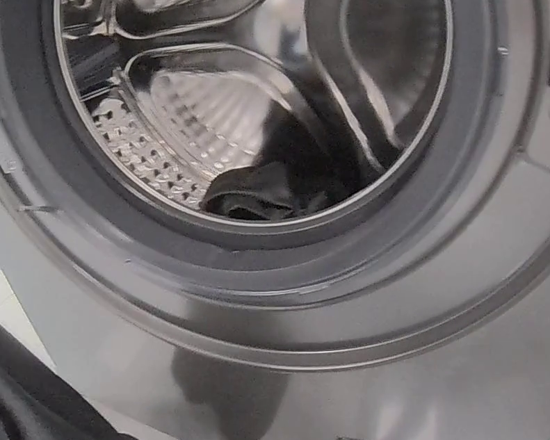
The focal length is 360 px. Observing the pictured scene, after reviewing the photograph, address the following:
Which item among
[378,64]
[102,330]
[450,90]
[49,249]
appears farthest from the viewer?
[378,64]

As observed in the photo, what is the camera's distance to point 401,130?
0.462 meters

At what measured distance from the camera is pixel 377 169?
0.491m

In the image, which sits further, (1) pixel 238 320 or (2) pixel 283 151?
(2) pixel 283 151

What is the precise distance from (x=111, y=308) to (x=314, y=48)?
37.1cm

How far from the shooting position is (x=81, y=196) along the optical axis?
0.271 metres

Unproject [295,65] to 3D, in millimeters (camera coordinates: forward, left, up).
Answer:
(445, -31, 189)

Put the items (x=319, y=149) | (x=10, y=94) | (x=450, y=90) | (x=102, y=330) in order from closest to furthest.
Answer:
(x=450, y=90) < (x=10, y=94) < (x=102, y=330) < (x=319, y=149)

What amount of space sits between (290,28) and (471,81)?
31.8 centimetres

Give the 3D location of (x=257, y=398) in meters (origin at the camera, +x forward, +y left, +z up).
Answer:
(0.317, 0.009, -0.165)

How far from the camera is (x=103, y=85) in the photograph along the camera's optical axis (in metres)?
0.474

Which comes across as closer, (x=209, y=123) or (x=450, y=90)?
(x=450, y=90)

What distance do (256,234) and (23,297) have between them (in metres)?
0.300

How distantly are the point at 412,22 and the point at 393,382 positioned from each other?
36.7 cm

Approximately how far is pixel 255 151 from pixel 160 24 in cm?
22.4

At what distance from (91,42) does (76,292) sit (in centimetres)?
34.3

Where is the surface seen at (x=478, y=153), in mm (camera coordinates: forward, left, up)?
(172, -98, 32)

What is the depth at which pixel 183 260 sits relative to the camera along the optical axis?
27.5 cm

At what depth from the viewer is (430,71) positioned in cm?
41.5

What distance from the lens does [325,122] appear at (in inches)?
18.81

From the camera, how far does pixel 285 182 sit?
39.9 centimetres

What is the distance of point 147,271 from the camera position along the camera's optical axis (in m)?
0.280
